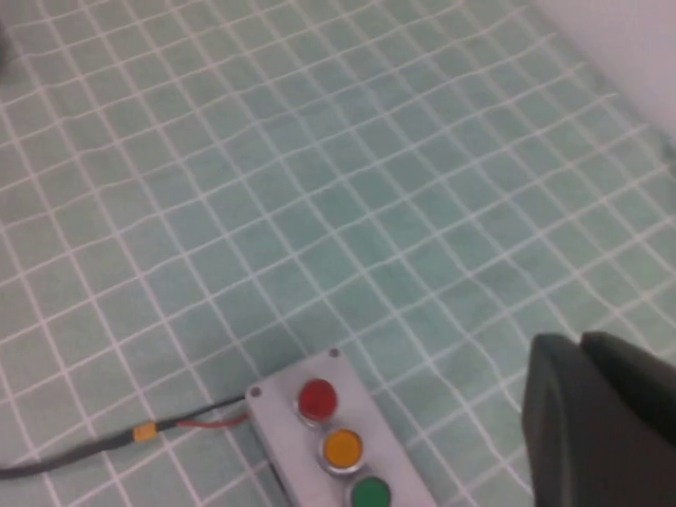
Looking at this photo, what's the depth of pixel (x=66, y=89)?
25.6 inches

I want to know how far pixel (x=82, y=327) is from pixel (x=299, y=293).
6.9 inches

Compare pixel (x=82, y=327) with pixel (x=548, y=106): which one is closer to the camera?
pixel (x=82, y=327)

